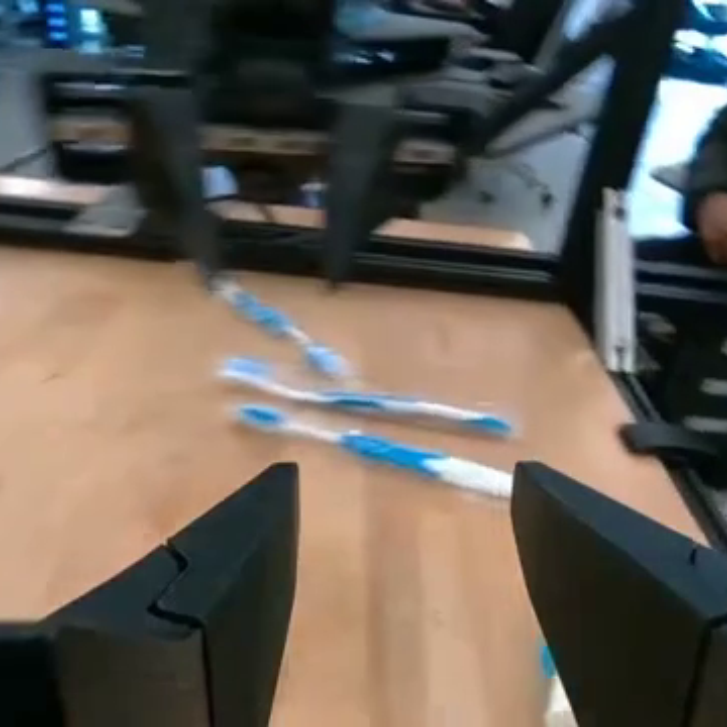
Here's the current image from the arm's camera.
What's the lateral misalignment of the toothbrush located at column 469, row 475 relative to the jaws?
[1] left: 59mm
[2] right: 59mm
[2]

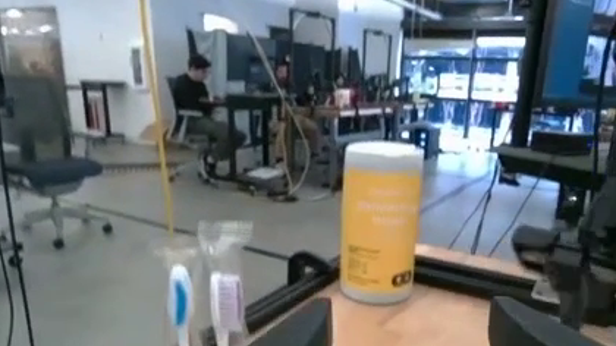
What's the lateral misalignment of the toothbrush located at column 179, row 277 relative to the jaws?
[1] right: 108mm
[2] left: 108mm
[2]

